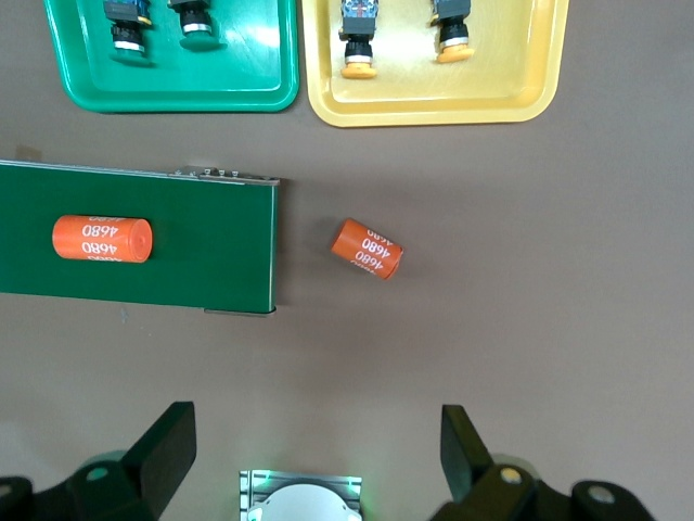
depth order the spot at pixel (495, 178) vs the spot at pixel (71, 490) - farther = spot at pixel (495, 178)
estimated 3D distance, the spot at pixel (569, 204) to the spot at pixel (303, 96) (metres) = 0.347
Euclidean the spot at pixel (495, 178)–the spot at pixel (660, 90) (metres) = 0.202
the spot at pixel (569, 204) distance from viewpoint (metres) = 0.515
